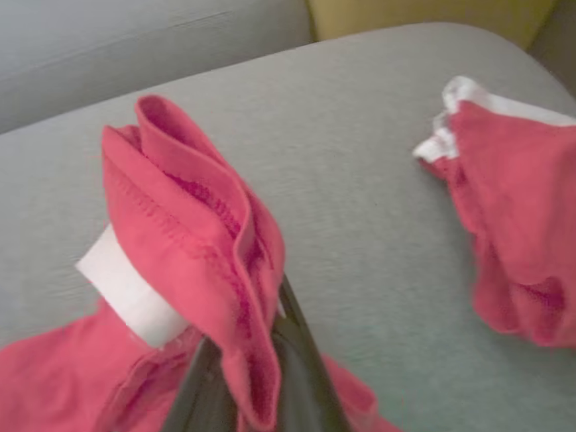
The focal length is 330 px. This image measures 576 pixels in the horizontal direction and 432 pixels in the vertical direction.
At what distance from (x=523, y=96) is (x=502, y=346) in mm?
192

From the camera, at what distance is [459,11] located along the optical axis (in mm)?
423

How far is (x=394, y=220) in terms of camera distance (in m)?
0.219

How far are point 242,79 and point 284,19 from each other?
211 mm

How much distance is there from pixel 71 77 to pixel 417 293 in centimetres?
50.0

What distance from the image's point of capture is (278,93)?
0.949 ft

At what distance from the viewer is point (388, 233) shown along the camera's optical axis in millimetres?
214

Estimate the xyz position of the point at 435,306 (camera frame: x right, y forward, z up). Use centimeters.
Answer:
(8.4, 19.2, -5.2)

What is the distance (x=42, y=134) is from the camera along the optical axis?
0.307 metres

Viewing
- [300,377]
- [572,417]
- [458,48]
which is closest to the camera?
[300,377]

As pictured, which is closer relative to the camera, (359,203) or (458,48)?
(359,203)

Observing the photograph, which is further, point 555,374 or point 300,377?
point 555,374

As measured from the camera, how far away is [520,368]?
176 millimetres

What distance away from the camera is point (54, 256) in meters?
0.222

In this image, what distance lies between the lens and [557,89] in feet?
0.907

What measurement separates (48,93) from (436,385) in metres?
0.558

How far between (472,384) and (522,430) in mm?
31

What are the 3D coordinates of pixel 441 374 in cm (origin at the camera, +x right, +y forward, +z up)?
(8.2, 17.5, -8.6)

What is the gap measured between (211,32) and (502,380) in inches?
18.71

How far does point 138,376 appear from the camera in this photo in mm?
140

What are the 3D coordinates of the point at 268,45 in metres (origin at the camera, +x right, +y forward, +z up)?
(-0.028, 0.469, 0.232)

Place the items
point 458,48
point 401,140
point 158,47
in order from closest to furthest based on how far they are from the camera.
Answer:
point 401,140 → point 458,48 → point 158,47

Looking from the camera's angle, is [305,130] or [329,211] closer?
[329,211]
